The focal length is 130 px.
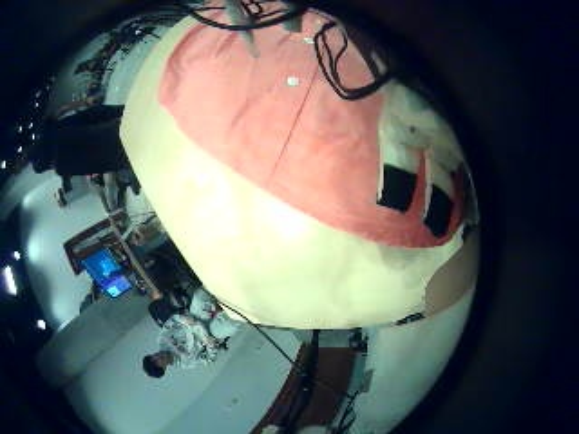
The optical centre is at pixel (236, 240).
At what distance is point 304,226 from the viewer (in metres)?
0.150

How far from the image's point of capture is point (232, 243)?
0.766 ft

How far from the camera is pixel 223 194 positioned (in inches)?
7.62

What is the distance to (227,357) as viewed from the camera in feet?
4.865

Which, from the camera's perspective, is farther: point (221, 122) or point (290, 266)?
point (290, 266)

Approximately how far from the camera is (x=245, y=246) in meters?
0.221

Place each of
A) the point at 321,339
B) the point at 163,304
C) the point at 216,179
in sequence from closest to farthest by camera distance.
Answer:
the point at 216,179, the point at 321,339, the point at 163,304

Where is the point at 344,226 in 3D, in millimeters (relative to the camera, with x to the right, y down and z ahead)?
(100, -13, 104)

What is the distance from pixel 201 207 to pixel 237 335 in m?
2.214

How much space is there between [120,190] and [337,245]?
1.098 metres

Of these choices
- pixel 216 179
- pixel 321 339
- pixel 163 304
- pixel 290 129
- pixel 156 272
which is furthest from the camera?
pixel 156 272

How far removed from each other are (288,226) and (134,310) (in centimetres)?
268.9

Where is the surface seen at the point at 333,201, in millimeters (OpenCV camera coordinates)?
(86, -35, 101)

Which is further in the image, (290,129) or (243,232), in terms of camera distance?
(243,232)

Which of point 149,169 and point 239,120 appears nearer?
point 239,120

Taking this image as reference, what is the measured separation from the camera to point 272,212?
16.5 centimetres

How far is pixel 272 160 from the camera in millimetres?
118

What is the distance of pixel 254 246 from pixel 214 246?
93mm

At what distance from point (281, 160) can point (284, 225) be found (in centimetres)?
7.9

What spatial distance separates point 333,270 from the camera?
0.152 metres

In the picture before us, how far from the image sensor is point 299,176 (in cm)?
10.9

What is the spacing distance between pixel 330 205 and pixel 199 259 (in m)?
0.297

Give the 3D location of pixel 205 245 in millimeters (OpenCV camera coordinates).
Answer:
(-66, 9, 283)
